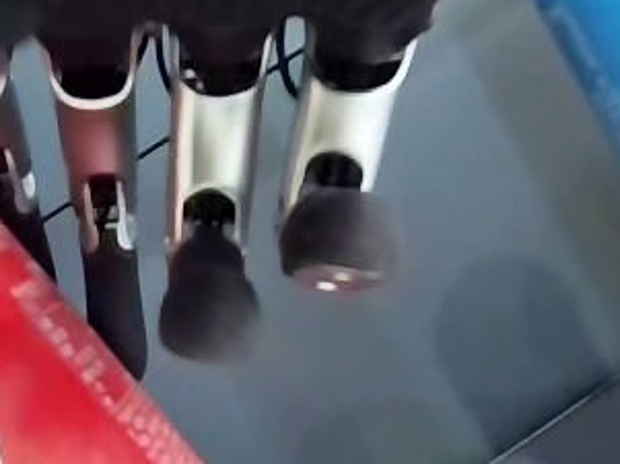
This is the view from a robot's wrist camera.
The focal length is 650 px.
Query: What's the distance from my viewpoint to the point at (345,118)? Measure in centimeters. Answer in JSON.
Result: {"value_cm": 12.8}
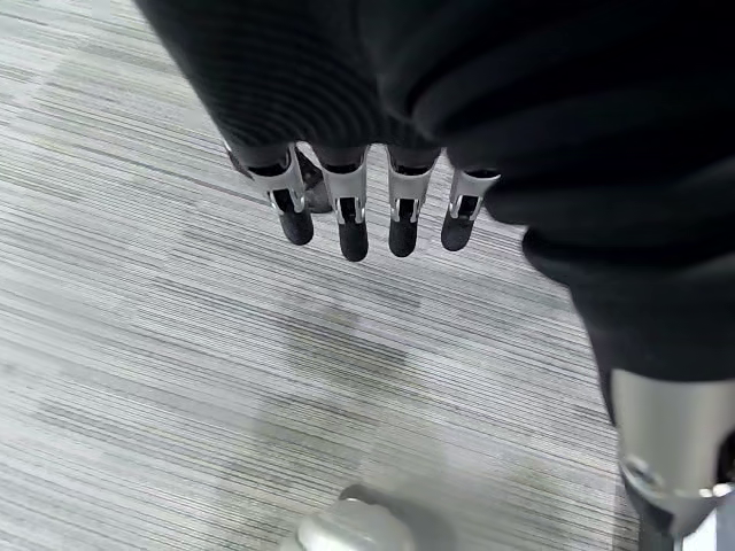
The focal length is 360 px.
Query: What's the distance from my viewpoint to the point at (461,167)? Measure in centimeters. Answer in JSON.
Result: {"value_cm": 6.5}
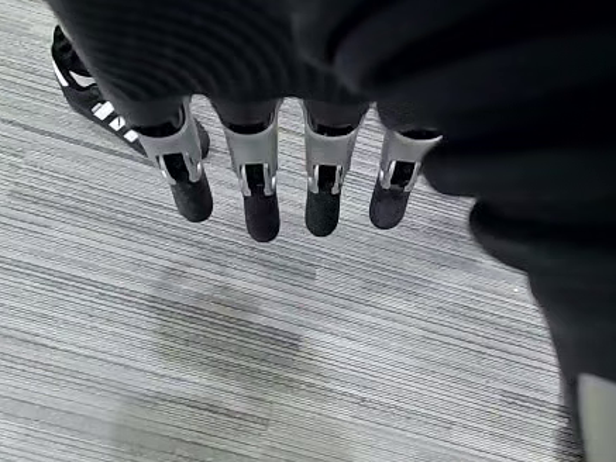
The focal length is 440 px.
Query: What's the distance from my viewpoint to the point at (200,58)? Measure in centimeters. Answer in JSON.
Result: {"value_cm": 8.4}
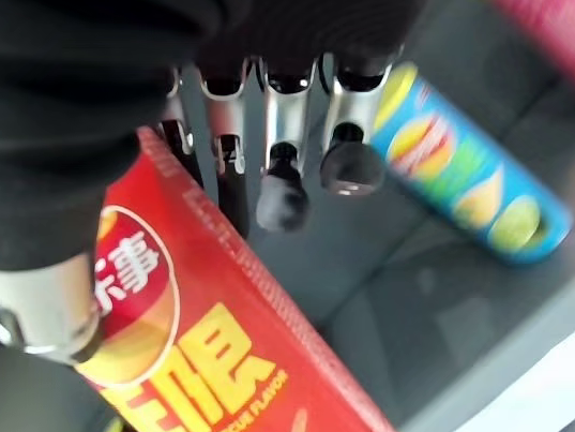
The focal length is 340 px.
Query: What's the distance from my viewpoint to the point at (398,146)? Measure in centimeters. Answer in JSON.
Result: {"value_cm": 28.2}
